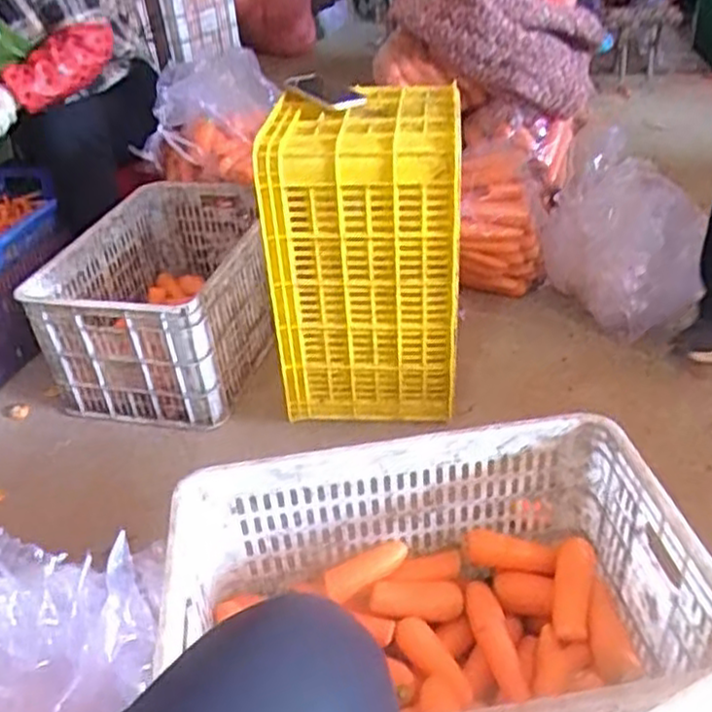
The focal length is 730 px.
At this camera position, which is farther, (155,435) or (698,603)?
(155,435)

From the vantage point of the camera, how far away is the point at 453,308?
1168mm

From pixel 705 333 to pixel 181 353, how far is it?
38.31 inches

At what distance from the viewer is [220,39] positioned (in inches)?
94.41

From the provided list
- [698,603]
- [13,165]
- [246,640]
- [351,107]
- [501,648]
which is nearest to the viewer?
[246,640]

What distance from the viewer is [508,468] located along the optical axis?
90.5 centimetres

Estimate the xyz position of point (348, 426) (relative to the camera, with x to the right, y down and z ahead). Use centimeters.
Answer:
(-1.3, 12.7, 130.5)

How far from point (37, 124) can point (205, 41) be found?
940 mm

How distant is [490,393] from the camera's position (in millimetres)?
1447

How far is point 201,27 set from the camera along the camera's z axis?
90.31 inches

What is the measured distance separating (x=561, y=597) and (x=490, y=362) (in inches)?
28.46

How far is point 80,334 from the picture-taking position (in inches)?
51.00

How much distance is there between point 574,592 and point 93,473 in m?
0.850

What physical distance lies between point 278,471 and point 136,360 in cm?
55.3

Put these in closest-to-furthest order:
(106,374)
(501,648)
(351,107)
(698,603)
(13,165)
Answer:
(698,603)
(501,648)
(351,107)
(106,374)
(13,165)

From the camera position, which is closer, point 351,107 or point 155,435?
point 351,107

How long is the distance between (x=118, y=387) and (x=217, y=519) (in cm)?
55.2

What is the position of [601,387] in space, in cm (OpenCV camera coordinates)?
(47.4, 6.1, 140.3)

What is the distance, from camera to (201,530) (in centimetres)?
88.9

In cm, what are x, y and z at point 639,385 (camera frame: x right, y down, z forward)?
(54.6, 5.7, 139.9)

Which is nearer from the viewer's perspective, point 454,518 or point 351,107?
point 454,518

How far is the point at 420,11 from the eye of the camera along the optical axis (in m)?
1.693

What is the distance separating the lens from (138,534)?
1139 mm
